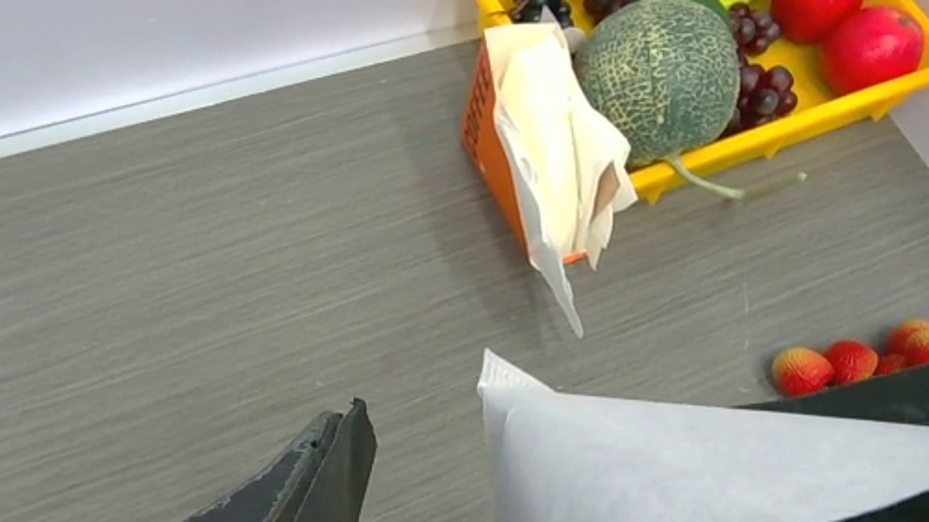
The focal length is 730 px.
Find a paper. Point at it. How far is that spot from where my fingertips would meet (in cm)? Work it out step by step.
Where the fingertips would meet: pixel (431, 437), depth: about 14.9 cm
Paper: pixel (567, 154), depth: about 50.7 cm
Forward = object depth - fingertip depth = 50.7 - 14.9 = 35.8 cm
Right of the fingertips: about 8.7 cm
Down from the fingertips: about -15.3 cm
Straight-line distance = sqrt(forward^2 + right^2 + down^2) = sqrt(35.8^2 + 8.7^2 + (-15.3)^2) = 39.9 cm
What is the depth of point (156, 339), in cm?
51.9
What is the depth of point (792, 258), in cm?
60.1
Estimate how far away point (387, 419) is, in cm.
51.3
